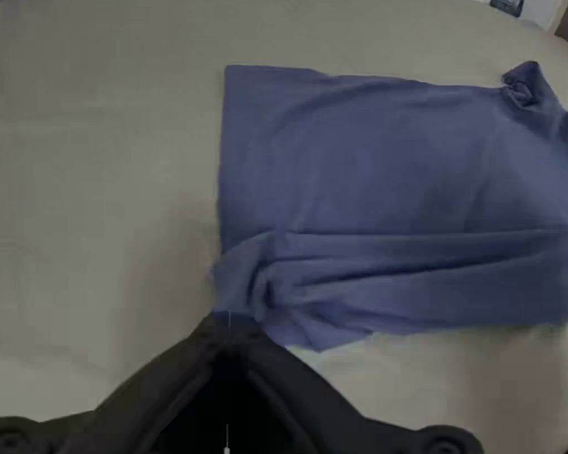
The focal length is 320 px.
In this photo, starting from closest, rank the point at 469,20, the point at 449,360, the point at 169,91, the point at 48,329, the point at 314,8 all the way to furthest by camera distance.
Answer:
the point at 48,329 → the point at 449,360 → the point at 169,91 → the point at 314,8 → the point at 469,20

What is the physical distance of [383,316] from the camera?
0.787 feet

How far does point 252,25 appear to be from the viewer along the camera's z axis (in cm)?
42.5

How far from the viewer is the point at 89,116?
287mm

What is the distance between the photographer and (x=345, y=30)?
0.458 m

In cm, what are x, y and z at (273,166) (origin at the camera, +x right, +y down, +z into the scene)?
(-1.0, -5.6, 29.0)

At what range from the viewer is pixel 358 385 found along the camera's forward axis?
0.214 metres

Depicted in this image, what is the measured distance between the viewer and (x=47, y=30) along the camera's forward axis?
14.86 inches

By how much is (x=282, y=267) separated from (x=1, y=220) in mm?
262

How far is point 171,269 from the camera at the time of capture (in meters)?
0.230

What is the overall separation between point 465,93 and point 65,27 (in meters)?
0.683

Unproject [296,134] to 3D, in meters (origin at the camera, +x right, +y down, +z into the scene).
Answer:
(0.014, -0.094, 0.315)

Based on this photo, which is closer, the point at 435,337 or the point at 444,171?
the point at 435,337

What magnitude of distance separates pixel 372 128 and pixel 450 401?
283 millimetres

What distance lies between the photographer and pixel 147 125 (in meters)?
0.292

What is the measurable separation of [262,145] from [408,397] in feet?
0.843

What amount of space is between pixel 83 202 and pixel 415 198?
1.028ft

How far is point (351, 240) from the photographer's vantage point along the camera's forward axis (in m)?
0.265

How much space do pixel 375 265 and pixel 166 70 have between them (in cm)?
32.6

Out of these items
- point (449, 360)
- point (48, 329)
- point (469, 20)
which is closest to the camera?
point (48, 329)

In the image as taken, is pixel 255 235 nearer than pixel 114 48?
Yes

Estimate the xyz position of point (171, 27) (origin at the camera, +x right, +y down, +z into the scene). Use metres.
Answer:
(-0.166, -0.307, 0.398)

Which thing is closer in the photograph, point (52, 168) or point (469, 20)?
point (52, 168)
